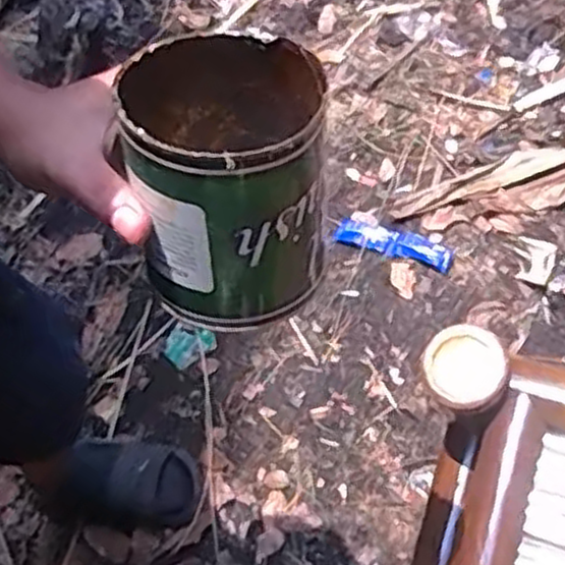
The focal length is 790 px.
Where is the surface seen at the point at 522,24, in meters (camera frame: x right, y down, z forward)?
(0.467, -0.501, 1.517)

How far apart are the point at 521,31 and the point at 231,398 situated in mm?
899

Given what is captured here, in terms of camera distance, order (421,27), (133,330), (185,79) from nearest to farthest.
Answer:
1. (185,79)
2. (133,330)
3. (421,27)

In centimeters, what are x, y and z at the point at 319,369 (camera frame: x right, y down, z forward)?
(5.8, 13.5, 124.1)

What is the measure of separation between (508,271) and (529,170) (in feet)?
0.64

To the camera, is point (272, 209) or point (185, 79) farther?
point (185, 79)

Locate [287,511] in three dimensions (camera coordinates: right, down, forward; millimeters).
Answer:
(8, 334, 1167)

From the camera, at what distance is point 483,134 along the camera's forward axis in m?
1.39

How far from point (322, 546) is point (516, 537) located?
19.08 inches

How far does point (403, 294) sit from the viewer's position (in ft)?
4.14

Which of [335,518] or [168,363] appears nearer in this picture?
[335,518]

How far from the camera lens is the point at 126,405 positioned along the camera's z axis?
1.35 m

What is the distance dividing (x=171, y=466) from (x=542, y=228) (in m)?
0.69

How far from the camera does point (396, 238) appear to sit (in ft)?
4.27

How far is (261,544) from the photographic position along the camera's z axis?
3.801 ft

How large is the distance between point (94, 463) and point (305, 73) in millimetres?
953

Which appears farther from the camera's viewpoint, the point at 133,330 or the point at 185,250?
the point at 133,330

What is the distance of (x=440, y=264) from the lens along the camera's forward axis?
126.8 centimetres

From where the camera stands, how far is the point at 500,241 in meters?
1.26

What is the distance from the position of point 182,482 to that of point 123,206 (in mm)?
890

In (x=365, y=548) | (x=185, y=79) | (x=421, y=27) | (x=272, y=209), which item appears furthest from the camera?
(x=421, y=27)

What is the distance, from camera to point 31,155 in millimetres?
407

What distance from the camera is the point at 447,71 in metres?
1.48
